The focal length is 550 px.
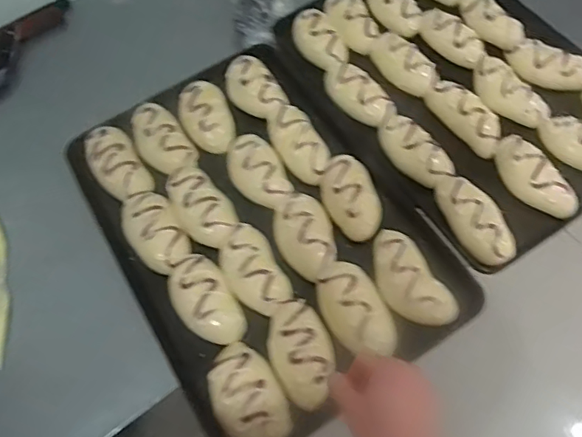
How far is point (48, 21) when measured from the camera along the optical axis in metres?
1.107

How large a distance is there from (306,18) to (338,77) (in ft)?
0.486

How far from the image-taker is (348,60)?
0.961 m

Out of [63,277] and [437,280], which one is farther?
[63,277]

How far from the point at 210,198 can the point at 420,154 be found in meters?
0.323

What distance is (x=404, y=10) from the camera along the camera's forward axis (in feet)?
3.152

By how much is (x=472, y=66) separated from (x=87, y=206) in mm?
672

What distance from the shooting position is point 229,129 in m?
0.912

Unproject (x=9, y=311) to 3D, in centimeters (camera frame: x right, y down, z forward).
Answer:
(-40.9, 13.5, 82.1)

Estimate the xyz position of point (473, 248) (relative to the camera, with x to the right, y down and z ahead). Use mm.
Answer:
(250, 41, 742)

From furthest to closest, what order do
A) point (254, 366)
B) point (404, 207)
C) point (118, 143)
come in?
point (118, 143) → point (404, 207) → point (254, 366)

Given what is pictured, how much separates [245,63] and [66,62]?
1.255 feet

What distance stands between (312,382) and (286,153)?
350 millimetres

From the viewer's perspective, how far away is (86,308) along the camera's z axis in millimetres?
819

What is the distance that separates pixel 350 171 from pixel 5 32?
0.754 metres

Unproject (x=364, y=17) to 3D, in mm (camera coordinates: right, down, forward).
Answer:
(132, -361, 968)

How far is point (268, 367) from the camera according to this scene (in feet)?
2.335

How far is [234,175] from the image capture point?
2.774 feet

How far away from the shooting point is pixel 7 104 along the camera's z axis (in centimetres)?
103.1

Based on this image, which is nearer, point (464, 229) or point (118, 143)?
point (464, 229)

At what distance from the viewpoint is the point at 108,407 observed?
2.429ft

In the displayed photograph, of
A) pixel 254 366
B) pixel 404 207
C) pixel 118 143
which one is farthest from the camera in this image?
pixel 118 143
